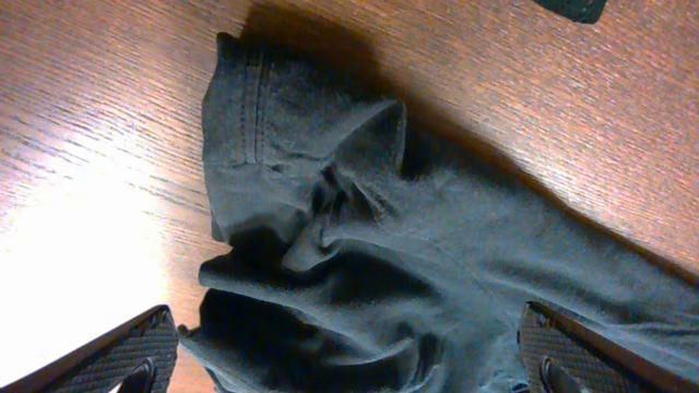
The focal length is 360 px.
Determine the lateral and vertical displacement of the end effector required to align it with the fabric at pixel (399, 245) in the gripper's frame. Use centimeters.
right by 2.6 centimetres, down by 3.1 centimetres

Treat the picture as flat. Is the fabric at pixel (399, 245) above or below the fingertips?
above

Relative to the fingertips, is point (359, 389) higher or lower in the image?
lower

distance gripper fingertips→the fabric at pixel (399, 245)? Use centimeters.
roughly 9.2 centimetres

